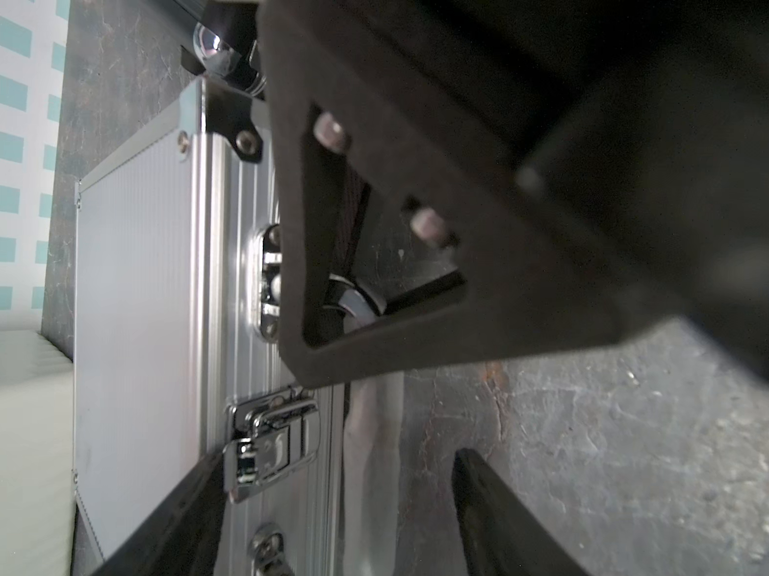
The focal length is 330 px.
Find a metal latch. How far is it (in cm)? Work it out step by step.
Position in the image: (272, 423)
Edges: (252, 399), (283, 477)
Span in the image = sqrt((283 - 252)^2 + (477 - 399)^2) = 84 px
Actual span ≈ 2.7 cm
Depth = focal length * actual span / span in the image = 330 * 2.7 / 84 = 10.6 cm
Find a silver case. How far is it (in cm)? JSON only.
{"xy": [174, 358], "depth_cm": 10.6}
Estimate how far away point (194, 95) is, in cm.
9.3
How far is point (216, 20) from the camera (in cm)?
14.6
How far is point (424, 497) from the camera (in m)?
0.158
